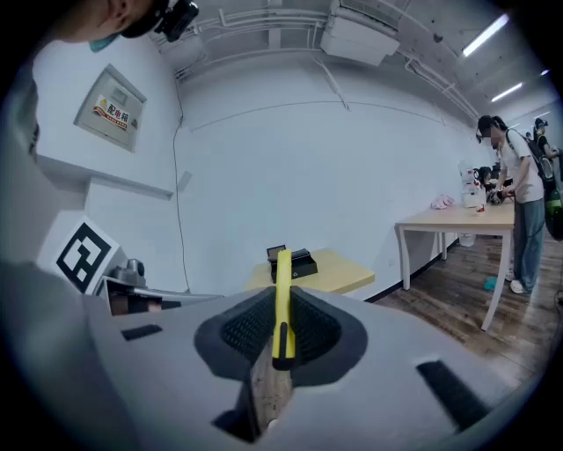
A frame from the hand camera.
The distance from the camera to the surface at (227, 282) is 1031 mm.
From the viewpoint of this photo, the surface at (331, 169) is 1081 mm away.
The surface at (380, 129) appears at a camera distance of 1110 mm.
